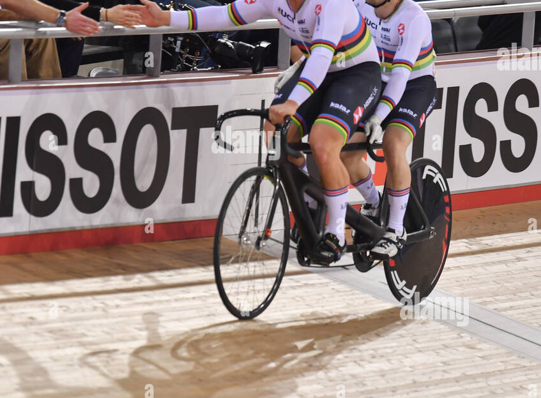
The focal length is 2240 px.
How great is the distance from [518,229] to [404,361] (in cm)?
437

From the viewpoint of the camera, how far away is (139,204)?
13.3m

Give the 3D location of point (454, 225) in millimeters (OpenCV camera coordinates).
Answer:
(1232, 180, 14994)

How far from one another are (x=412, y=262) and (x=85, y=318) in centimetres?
201

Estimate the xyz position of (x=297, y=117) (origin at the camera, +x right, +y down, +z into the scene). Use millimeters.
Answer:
(141, -416, 11475)

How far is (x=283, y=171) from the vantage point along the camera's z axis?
1106 centimetres

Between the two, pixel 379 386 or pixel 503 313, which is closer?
pixel 379 386

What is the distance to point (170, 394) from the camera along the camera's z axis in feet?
31.9

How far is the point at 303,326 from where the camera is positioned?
11.5 metres

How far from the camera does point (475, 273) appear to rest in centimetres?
1338

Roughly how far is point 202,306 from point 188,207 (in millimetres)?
1934

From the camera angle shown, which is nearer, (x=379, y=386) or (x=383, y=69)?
(x=379, y=386)

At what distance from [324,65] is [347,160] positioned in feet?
3.64

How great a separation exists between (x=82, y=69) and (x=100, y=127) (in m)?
3.34

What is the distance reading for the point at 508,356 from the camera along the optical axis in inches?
433

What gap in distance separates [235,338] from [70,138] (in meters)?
2.25

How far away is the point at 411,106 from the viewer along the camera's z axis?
11957 mm

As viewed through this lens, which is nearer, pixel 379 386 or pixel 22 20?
pixel 379 386

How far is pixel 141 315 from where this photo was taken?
11.5 metres

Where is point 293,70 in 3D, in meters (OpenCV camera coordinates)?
(0.12, -0.67, 11.61)

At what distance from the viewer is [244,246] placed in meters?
11.0
